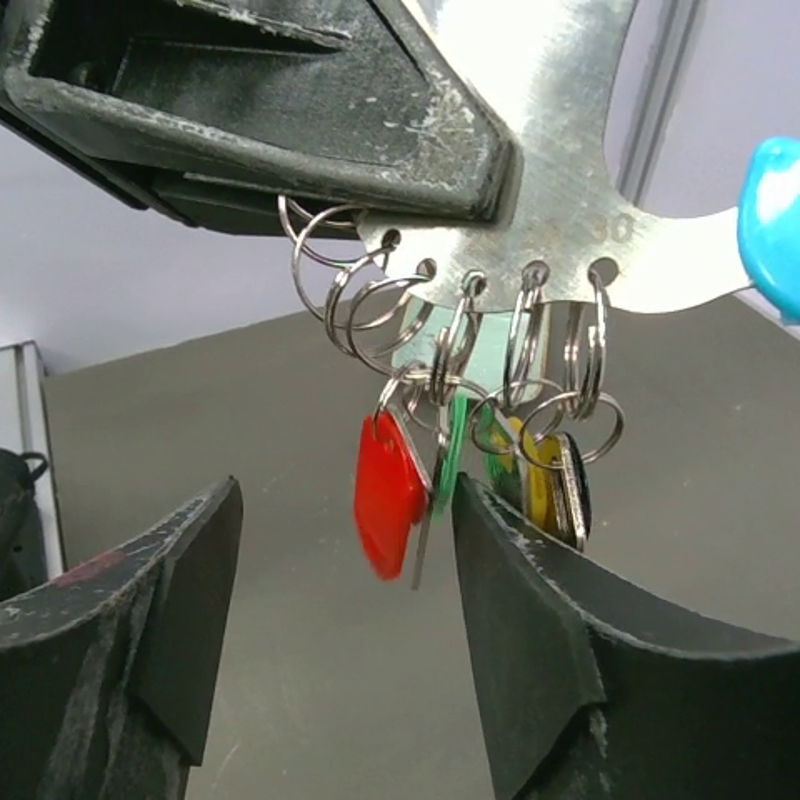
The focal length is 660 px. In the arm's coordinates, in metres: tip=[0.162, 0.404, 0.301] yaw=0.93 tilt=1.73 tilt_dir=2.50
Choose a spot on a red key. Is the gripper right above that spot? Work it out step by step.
Red key: at (390, 490)
Going straight down, the gripper lands at: (346, 493)
Offset right in the image ≈ 0.009 m
Offset up in the image ≈ -0.015 m
Image right, in the arm's axes = (cos(yaw), sin(yaw)) = (cos(0.93), sin(0.93)) = (0.598, 0.802)
Image up, in the arm's axes = (-sin(yaw), cos(yaw)) = (-0.802, 0.598)
Move = offset right × image right + offset up × image up = 0.009 × (0.598, 0.802) + (-0.015) × (-0.802, 0.598) = (0.017, -0.002) m
New position = tip + move = (0.162, 0.404) + (0.017, -0.002) = (0.179, 0.402) m
Length of the move = √(0.017² + (-0.002)²) = 0.017 m
Lined up (within 0.02 m)? 0.017 < 0.02, so yes
